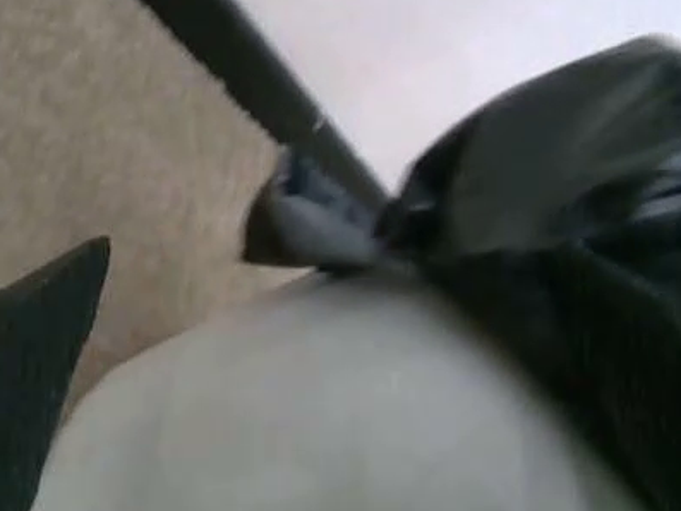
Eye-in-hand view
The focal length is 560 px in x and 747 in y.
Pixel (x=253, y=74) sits 462mm from the camera.
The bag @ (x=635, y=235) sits 129mm from the camera.
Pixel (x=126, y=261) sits 336mm from the camera.
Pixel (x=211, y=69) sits 449mm from the camera.
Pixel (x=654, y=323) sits 99mm from the camera.
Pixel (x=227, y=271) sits 429mm from the camera.
